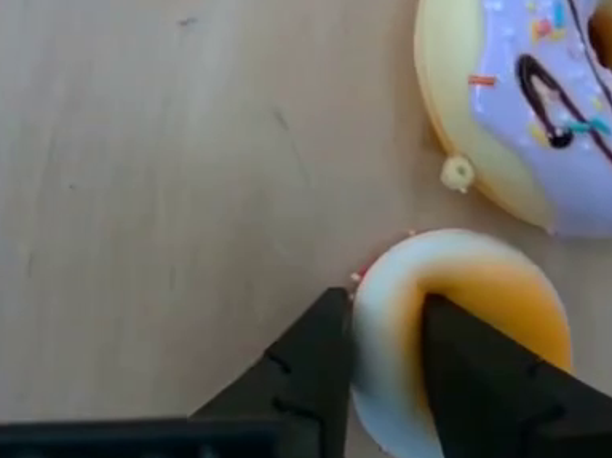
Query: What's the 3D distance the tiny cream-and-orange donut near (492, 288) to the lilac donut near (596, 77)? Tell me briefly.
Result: About 3.9 centimeters.
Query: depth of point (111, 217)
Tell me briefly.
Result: About 8.8 centimeters.
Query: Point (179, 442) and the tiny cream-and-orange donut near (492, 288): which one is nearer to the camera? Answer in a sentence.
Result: Point (179, 442) sits closer.
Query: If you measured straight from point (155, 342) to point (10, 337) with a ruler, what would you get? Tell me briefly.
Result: 2.2 centimeters
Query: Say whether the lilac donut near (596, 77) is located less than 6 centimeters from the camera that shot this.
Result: nope
